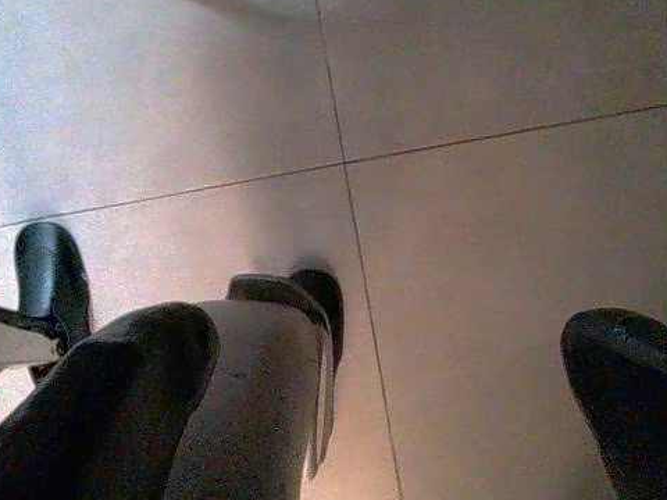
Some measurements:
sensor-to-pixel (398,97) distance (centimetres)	60.6
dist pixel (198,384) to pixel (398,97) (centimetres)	54.9
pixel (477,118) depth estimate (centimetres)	60.6
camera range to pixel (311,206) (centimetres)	61.2
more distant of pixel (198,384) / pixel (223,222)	pixel (223,222)
